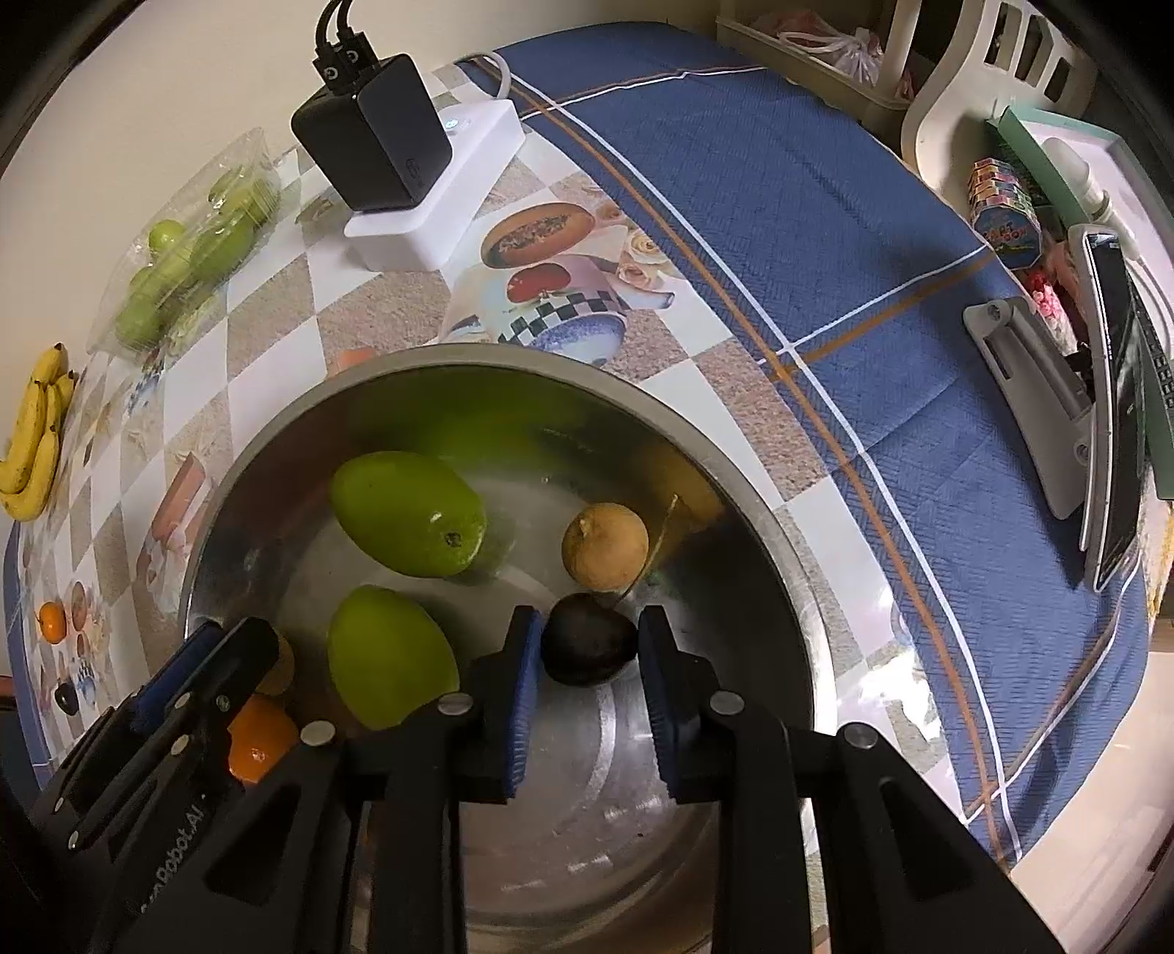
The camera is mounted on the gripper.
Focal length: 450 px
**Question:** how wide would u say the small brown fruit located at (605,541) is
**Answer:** My estimate is 24 mm.

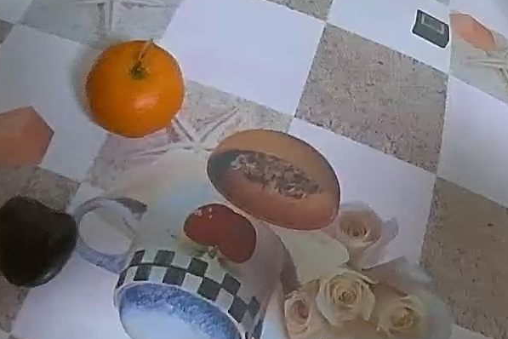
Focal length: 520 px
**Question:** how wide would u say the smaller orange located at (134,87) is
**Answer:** My estimate is 36 mm.

